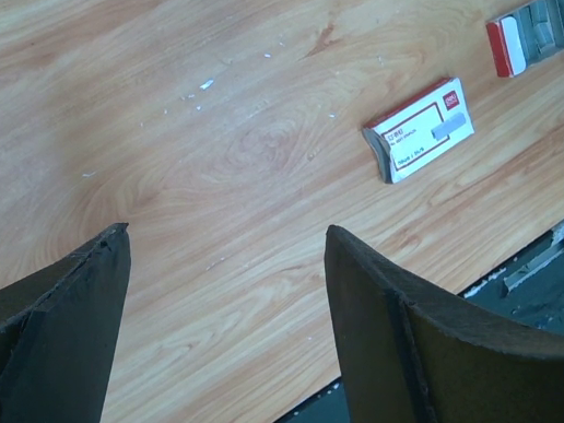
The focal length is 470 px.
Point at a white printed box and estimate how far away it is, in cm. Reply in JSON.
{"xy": [420, 130], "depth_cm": 28.9}
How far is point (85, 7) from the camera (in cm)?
23.3
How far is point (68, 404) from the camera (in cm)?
9.2
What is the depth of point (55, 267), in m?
0.105
